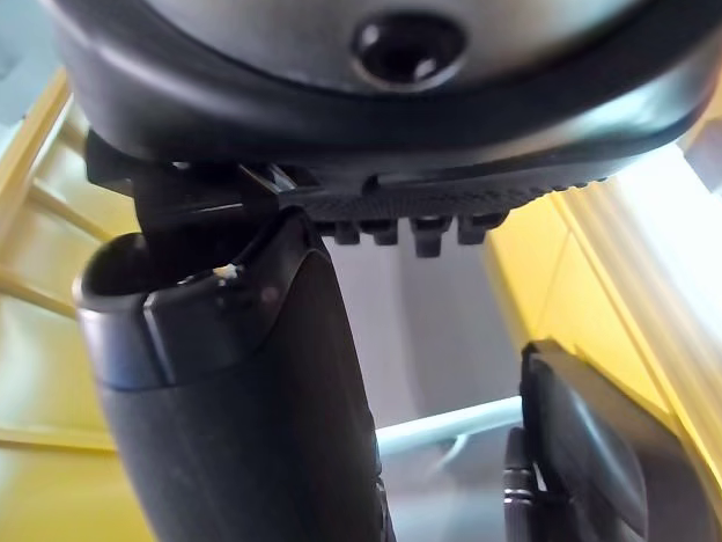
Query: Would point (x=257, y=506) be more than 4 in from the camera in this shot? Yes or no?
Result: no
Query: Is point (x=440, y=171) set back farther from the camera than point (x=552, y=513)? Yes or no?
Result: no
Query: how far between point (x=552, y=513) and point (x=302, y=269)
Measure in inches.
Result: roughly 11.7 in
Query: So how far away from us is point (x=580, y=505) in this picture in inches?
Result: roughly 9.0 in
